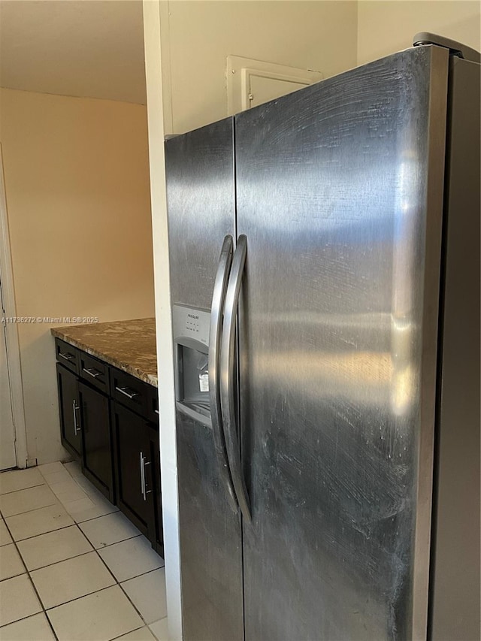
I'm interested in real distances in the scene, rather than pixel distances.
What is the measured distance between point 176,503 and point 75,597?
0.90 metres

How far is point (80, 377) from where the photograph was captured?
10.5ft

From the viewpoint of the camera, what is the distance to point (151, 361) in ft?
8.39

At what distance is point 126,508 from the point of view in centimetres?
270

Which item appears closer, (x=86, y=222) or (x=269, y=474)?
(x=269, y=474)

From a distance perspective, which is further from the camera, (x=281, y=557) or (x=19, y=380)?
(x=19, y=380)

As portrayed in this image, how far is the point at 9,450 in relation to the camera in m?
3.54

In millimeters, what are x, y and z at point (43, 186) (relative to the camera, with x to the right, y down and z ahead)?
(-1298, -880, 3447)

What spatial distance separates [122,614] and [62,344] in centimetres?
178

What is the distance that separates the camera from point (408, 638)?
96 centimetres

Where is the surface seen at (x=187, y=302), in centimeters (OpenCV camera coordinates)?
(-16, -5, 155)

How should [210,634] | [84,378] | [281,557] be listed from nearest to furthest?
[281,557]
[210,634]
[84,378]

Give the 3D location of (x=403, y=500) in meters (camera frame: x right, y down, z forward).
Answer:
(0.29, 0.32, 0.92)

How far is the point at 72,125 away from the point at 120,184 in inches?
19.1

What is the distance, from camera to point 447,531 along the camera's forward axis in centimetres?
97

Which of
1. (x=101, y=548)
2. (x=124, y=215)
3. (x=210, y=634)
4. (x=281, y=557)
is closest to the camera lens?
(x=281, y=557)

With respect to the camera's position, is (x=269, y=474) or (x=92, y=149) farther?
(x=92, y=149)

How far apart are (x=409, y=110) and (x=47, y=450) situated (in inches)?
137

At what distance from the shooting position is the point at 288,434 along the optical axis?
3.86 ft

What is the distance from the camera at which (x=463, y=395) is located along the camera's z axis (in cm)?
95

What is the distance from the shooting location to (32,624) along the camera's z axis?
6.95 feet

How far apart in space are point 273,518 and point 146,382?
117 cm

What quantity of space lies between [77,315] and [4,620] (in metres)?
1.97
